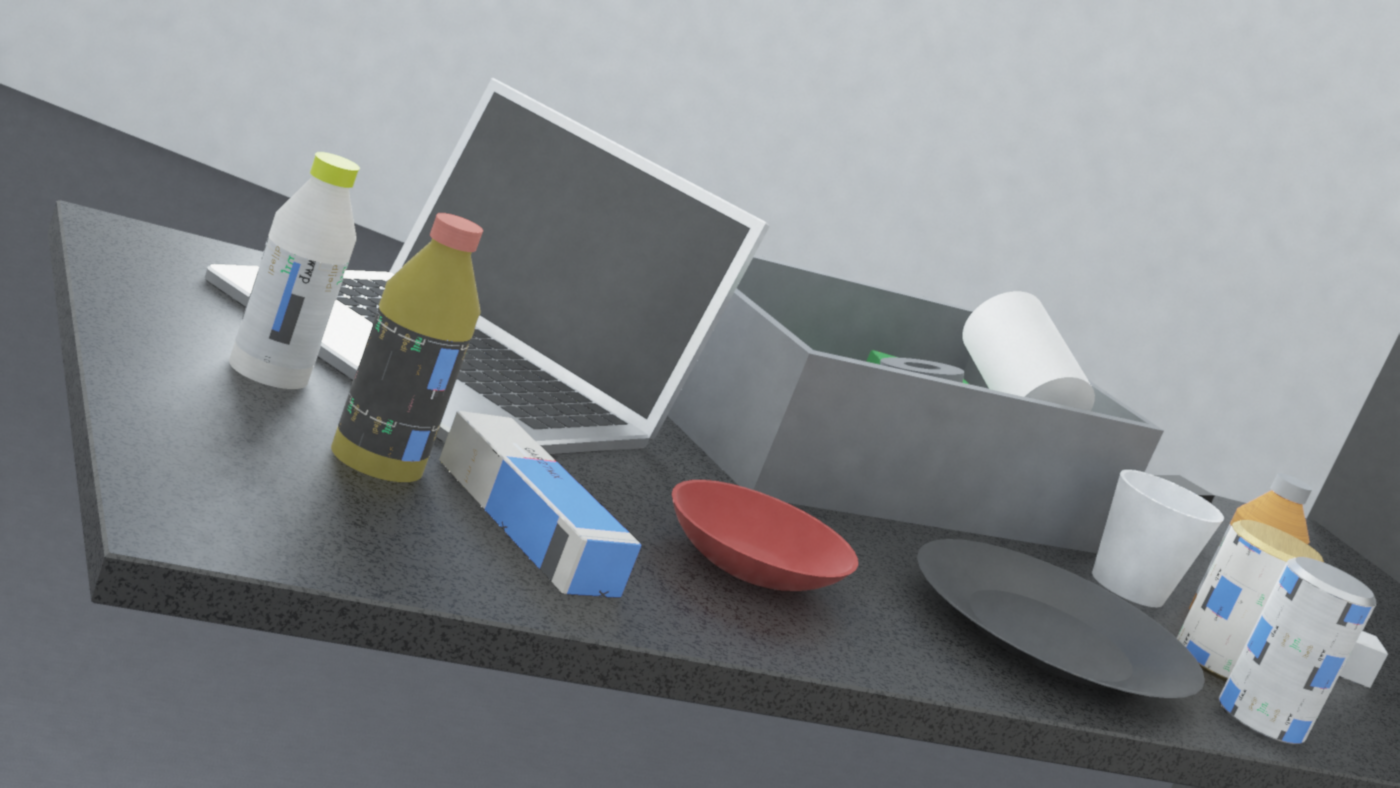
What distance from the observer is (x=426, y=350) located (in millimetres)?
1180

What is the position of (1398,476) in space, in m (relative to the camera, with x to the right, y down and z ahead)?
(0.723, 0.085, 1.979)

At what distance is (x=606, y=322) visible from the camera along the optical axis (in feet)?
4.875

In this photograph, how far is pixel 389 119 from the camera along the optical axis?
4454 mm

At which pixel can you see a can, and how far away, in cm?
(1237, 593), 143.2 cm

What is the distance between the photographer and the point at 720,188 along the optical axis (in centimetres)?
442.3

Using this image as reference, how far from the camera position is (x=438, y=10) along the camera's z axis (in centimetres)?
438.0

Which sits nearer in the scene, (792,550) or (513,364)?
(792,550)

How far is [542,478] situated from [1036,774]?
195.7 cm

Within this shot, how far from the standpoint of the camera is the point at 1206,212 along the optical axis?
4.334 m

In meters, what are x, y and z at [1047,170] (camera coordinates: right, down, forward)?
(0.790, -0.508, 4.343)

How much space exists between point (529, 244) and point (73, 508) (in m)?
1.320

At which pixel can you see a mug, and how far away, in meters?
(1025, 352), 1.592 meters

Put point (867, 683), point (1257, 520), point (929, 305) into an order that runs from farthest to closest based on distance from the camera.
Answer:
1. point (929, 305)
2. point (1257, 520)
3. point (867, 683)

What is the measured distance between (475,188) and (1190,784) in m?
0.729

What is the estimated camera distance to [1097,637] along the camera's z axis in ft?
4.660

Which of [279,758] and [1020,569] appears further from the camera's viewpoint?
[279,758]

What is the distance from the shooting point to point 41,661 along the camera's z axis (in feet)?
7.272

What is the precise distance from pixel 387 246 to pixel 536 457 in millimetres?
3288
